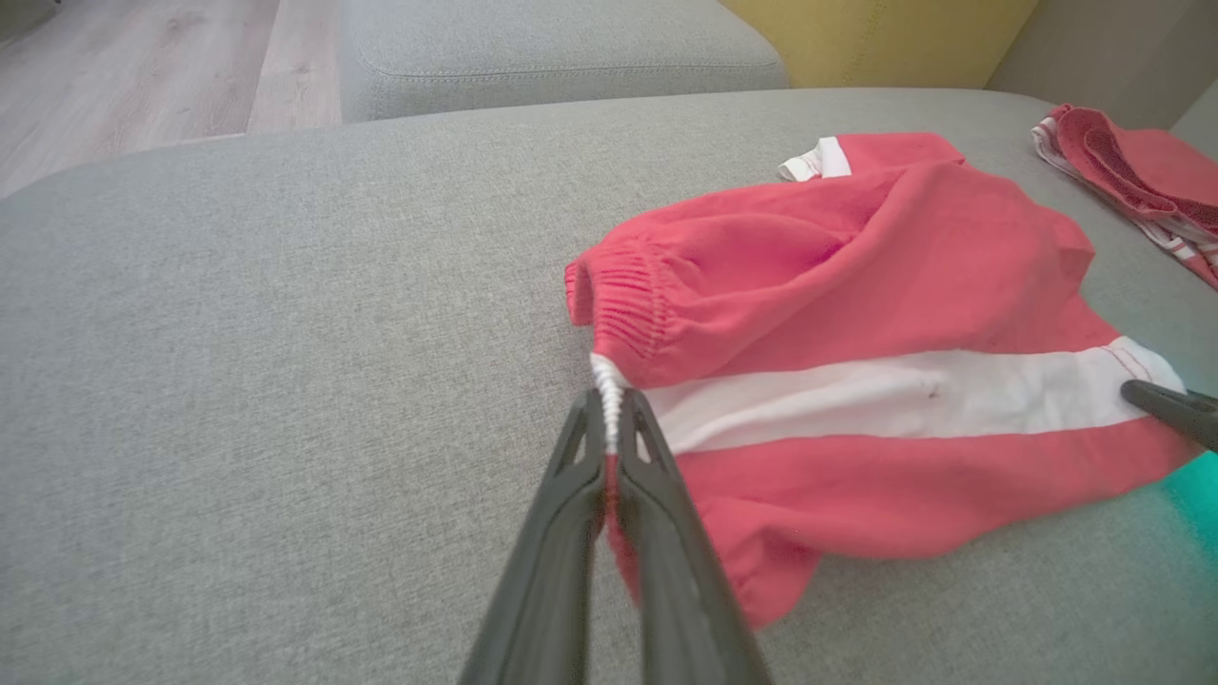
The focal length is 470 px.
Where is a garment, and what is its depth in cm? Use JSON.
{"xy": [856, 286], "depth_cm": 16.8}
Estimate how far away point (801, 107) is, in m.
0.39
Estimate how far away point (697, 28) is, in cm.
59.4
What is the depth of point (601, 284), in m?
0.12
